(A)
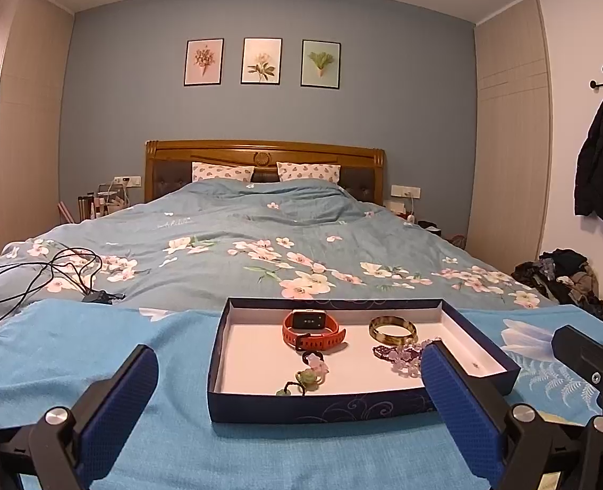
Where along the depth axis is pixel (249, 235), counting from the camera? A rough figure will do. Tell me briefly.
About 1004 millimetres from the camera.
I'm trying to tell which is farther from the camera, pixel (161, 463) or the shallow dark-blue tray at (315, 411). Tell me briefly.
The shallow dark-blue tray at (315, 411), by depth.
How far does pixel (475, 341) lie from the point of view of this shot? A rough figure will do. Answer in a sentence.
The depth is 346 millimetres.
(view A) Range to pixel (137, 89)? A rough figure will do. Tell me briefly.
Around 2171 millimetres.
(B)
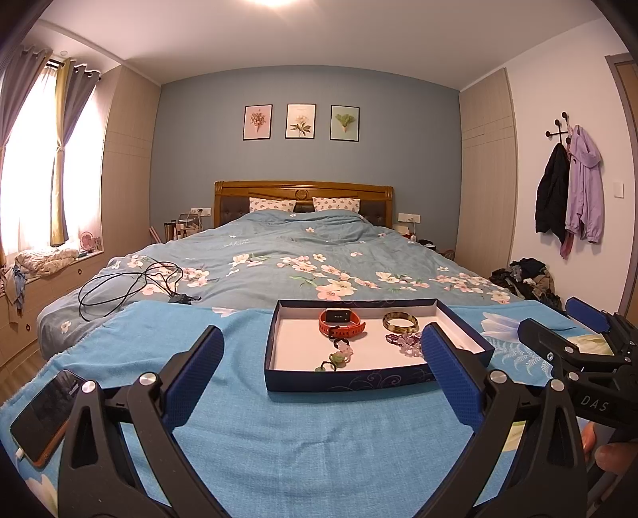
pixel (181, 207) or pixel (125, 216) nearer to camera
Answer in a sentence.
Pretty sure it's pixel (125, 216).
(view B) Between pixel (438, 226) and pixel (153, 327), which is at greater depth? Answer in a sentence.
Pixel (438, 226) is further away.
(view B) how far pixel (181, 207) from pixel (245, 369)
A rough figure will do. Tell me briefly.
~2671 millimetres
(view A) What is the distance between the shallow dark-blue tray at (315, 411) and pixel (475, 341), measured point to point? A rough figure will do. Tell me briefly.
Around 229 millimetres.
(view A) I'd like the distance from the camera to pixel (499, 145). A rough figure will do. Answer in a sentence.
I'd say 2120 millimetres.
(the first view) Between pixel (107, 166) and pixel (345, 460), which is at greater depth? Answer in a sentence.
Pixel (107, 166) sits farther back.
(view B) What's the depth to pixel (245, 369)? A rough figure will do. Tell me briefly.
268 millimetres.
